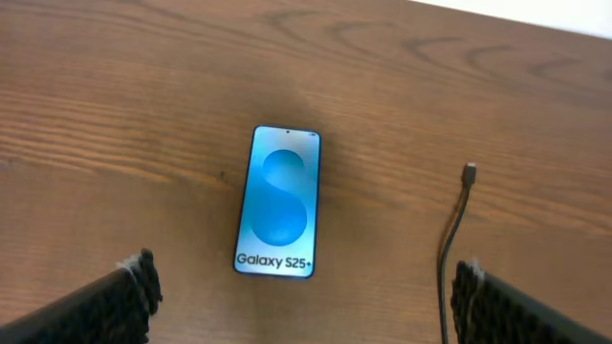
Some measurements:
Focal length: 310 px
- the phone at column 277, row 227 ahead of fingertips along the gripper's axis: 17.4 cm
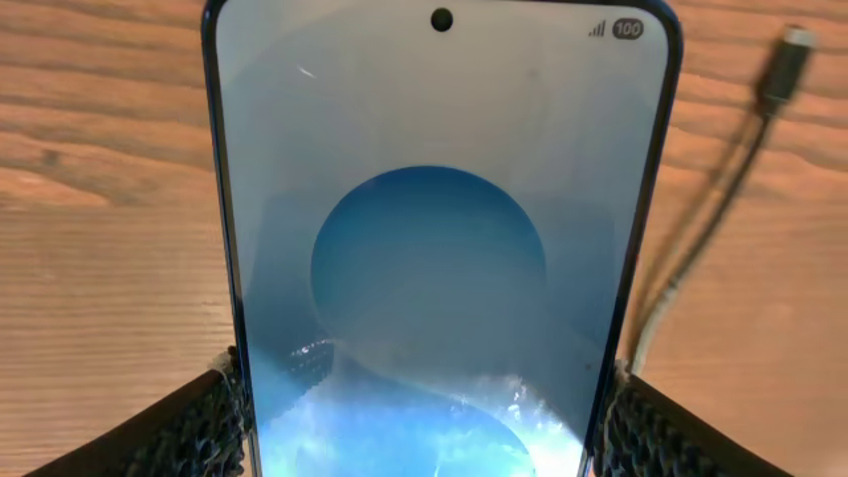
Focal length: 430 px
- the phone at column 440, row 127 ahead of fingertips along the gripper's axis: 0.5 cm
